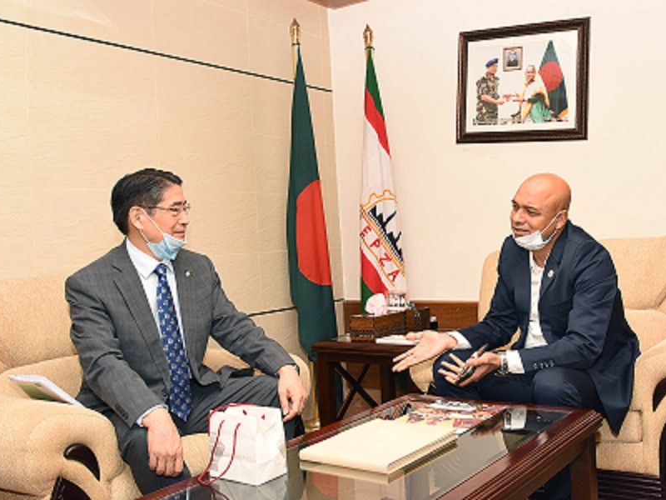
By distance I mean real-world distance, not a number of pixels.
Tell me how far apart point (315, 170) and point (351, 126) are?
0.61m

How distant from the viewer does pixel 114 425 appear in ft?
8.88

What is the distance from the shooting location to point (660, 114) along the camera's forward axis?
13.7 feet

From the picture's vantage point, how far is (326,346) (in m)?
4.31

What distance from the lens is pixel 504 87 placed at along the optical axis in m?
4.58

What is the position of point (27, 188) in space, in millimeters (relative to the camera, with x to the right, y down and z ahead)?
(-1210, -243, 3429)

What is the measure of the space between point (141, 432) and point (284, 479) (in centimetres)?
61

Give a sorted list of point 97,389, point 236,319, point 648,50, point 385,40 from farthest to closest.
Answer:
1. point 385,40
2. point 648,50
3. point 236,319
4. point 97,389

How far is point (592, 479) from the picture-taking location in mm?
2638

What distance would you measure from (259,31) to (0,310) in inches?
93.2

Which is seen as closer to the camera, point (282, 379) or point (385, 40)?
point (282, 379)

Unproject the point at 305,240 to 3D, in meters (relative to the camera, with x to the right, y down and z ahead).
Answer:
(-0.15, -0.05, 4.63)

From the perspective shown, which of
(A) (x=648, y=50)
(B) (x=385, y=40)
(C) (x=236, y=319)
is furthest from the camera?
(B) (x=385, y=40)

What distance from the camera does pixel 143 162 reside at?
3.95 m

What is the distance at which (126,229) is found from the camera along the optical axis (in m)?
3.05

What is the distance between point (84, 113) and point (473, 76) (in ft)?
6.91

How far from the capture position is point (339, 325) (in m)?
5.26

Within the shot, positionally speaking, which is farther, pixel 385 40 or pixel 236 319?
pixel 385 40

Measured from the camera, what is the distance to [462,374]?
3.10 meters

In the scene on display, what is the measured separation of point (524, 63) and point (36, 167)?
8.23 ft

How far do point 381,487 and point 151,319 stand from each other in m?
1.19

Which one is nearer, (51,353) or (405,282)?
(51,353)

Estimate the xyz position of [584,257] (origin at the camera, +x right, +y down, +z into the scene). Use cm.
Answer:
(92, 3, 316)
